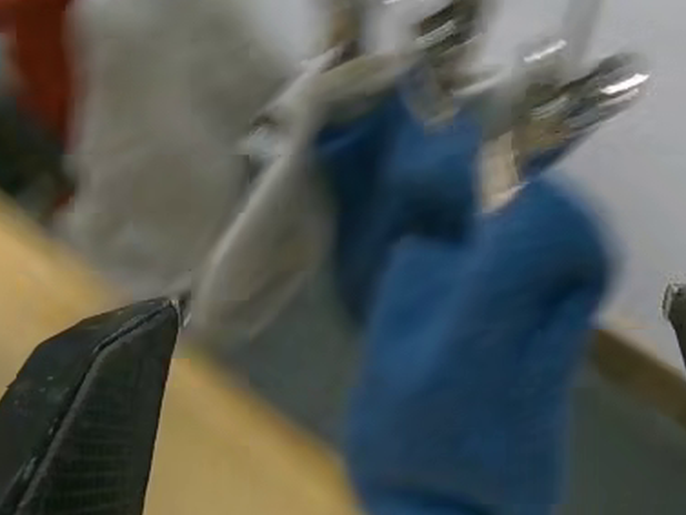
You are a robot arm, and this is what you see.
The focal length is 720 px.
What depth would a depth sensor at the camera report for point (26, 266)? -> approx. 0.373 m
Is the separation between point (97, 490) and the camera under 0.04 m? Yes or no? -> no
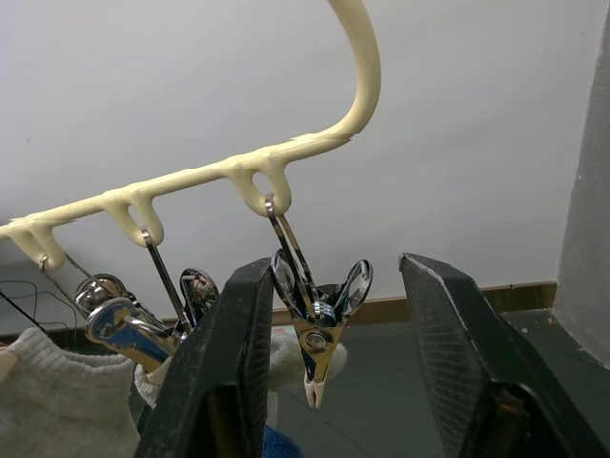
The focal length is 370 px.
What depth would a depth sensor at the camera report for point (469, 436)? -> approx. 0.067 m
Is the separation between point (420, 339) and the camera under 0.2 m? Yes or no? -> yes
